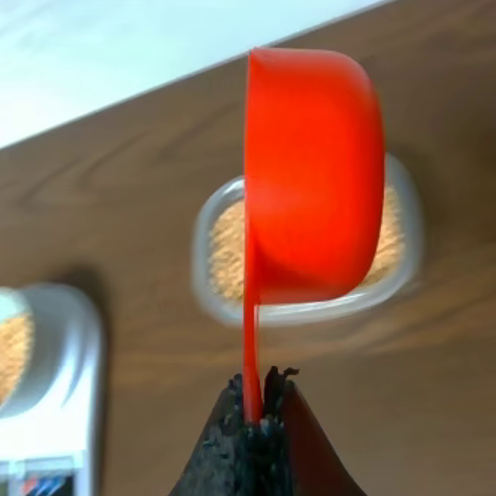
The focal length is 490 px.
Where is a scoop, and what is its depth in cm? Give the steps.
Location: (312, 115)
Endpoints: (245, 235), (377, 236)
Size in pixels = sqrt((377 - 245)^2 + (236 - 235)^2) = 132 px
Real size: about 2.9 cm
Distance from the camera = focal length * real size / size in pixels = 490 * 2.9 / 132 = 10.8 cm
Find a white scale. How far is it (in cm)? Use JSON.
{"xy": [23, 477], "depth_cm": 42.4}
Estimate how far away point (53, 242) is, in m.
0.556
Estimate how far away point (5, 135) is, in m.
0.647
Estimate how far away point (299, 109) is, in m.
0.099
